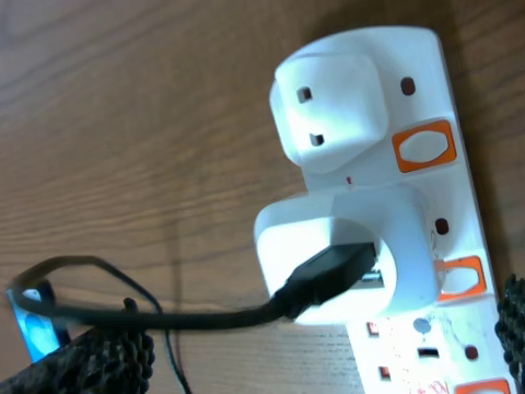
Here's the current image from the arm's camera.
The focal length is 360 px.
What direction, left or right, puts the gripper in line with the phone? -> left
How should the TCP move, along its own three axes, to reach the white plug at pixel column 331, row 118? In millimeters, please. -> 8 millimetres right, 41 millimetres up, 67 millimetres forward
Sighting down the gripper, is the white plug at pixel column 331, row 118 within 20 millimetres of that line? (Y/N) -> N
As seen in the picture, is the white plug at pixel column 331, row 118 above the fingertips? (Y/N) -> Y
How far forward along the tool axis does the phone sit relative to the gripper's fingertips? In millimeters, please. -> 186 millimetres
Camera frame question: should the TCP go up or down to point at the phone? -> down
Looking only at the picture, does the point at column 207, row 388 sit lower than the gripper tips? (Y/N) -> Y
